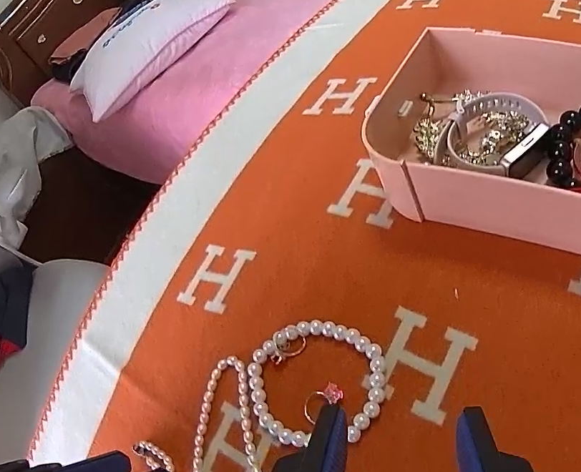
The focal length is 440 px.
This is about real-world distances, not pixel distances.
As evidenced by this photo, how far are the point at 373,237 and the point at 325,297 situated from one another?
0.146 ft

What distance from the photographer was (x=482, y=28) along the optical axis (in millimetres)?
330

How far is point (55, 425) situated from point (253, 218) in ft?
0.749

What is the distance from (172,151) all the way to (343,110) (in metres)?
0.623

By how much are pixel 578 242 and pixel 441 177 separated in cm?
7.5

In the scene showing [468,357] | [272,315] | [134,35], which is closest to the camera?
[468,357]

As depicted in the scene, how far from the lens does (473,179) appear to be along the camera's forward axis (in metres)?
0.188

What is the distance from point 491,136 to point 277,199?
0.145m

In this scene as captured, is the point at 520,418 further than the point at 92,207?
No

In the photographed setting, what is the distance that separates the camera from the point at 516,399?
16.5cm

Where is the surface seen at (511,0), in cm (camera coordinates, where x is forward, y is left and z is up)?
(34.7, -19.3, 24.1)

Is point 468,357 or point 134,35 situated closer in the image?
point 468,357

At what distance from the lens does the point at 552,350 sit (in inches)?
6.66

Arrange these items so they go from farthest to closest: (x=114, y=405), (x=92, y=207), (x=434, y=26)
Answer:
(x=92, y=207) > (x=434, y=26) > (x=114, y=405)

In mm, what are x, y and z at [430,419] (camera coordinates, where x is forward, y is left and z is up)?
(178, -61, -82)

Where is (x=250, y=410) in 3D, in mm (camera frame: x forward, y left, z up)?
(222, 24, -91)

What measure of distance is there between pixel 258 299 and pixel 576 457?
0.192 meters

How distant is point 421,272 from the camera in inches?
8.77

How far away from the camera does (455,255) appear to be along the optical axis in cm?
21.9

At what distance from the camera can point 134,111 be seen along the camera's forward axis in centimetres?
89.0

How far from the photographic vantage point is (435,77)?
285 mm

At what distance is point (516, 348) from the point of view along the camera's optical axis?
17.8 centimetres
